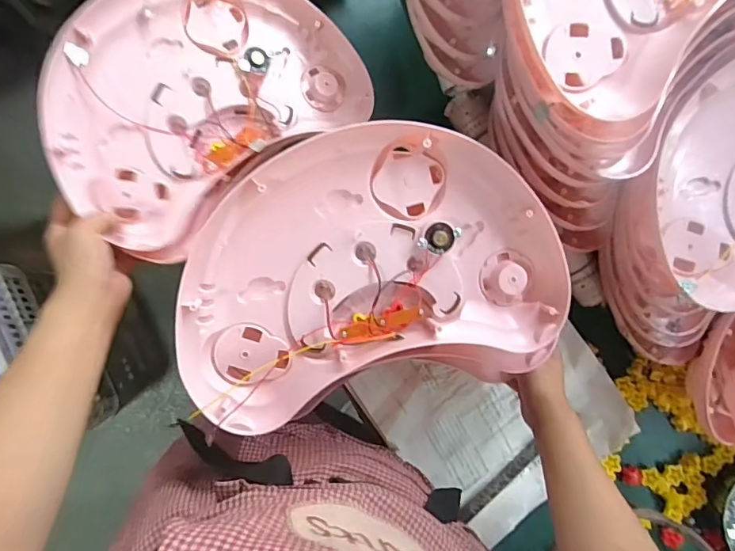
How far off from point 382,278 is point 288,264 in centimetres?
8.6

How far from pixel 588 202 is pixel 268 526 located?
428 millimetres

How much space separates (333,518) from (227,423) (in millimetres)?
144

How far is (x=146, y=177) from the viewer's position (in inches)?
19.19

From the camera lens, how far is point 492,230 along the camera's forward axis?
1.451 ft

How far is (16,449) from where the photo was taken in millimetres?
318

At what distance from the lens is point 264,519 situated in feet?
0.842

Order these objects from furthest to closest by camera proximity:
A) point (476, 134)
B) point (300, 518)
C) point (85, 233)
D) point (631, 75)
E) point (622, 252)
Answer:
point (476, 134) → point (622, 252) → point (85, 233) → point (631, 75) → point (300, 518)

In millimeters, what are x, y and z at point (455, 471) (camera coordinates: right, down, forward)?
(111, 246, 598)

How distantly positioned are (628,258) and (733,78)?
0.633 feet

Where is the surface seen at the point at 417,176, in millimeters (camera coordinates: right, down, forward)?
(45, -89, 429)

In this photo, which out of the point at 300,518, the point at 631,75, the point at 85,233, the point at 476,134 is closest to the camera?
the point at 300,518

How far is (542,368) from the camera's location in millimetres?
492

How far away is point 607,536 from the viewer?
360mm

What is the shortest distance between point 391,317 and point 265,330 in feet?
0.375

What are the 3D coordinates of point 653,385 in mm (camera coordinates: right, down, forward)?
(380, 147, 631)

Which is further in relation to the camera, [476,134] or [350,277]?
[476,134]

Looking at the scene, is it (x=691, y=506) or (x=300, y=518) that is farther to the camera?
(x=691, y=506)

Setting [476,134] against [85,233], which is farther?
[476,134]

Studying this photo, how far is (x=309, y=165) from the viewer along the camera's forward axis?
40.7cm

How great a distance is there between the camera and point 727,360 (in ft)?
1.816

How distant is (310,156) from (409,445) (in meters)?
0.373

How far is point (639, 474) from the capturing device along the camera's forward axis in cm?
62.5
